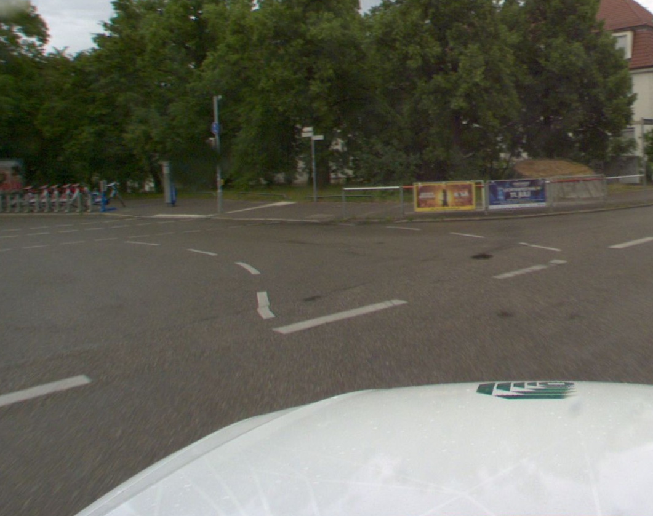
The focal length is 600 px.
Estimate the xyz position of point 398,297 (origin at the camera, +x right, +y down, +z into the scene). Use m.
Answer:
(0.87, 0.46, 7.15)

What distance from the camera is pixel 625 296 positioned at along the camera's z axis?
5887 mm

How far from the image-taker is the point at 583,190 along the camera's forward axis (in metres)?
21.5

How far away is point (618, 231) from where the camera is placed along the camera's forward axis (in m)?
11.1

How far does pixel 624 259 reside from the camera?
7.85 metres

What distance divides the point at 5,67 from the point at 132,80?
10.6 metres

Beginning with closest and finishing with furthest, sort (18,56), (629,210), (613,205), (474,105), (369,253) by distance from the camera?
(369,253), (629,210), (613,205), (474,105), (18,56)

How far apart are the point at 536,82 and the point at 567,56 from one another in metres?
2.28

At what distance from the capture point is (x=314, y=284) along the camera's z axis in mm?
8435

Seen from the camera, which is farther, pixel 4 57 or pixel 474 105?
pixel 4 57

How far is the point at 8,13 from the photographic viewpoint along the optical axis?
3827 cm

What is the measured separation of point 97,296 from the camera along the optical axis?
8.97m

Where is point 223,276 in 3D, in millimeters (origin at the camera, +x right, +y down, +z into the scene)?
(-1333, 211, 9682)

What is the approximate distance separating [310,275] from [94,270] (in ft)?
13.0

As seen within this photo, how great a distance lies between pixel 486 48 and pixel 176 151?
664 inches

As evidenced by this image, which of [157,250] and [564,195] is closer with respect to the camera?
[157,250]

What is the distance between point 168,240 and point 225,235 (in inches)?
50.9

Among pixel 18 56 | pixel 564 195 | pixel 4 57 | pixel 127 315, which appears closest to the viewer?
pixel 127 315

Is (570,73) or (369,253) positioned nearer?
(369,253)

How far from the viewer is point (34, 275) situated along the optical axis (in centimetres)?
1140

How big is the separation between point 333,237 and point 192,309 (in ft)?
21.3

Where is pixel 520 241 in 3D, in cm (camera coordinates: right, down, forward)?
(362, -23, 1092)

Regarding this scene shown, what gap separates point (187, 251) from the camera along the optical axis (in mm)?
13429
